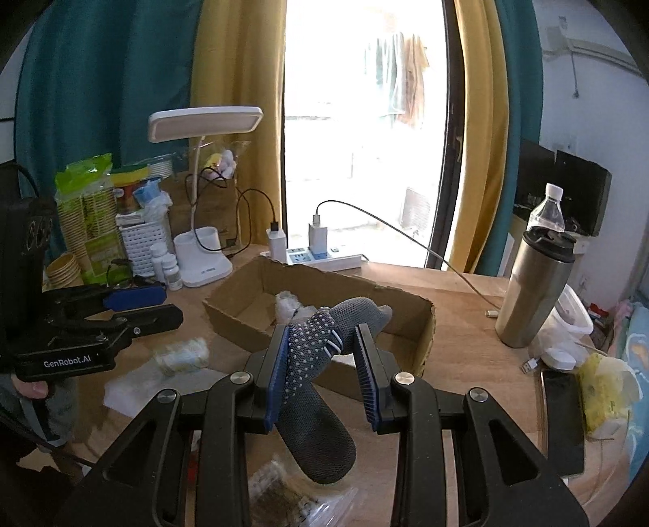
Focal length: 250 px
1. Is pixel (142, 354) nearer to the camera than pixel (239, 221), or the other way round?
Pixel (142, 354).
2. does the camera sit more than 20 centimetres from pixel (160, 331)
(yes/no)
No.
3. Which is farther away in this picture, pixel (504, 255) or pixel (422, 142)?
Pixel (422, 142).
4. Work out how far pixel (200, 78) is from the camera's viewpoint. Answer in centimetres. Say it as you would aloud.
Forty-two centimetres.
